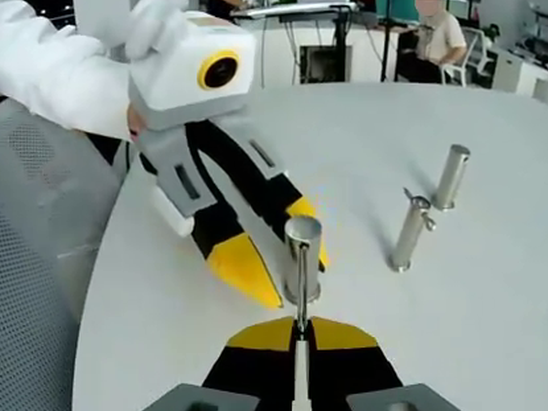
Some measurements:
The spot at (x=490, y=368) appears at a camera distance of 4.7in.
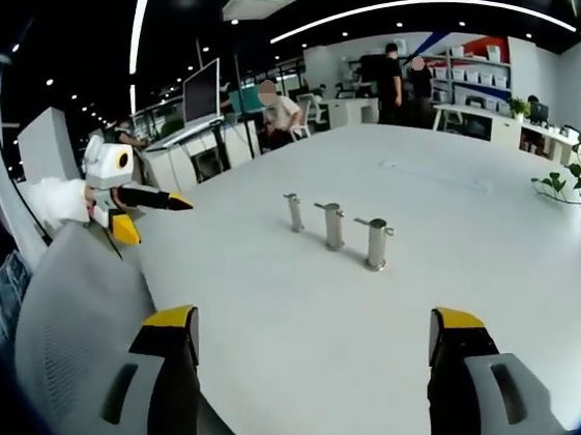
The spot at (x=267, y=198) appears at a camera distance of 18.8in.
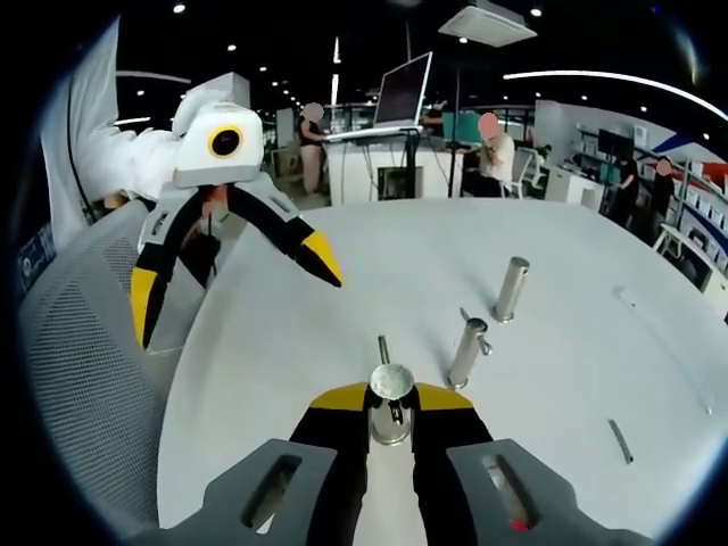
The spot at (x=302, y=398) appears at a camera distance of 6.1in.
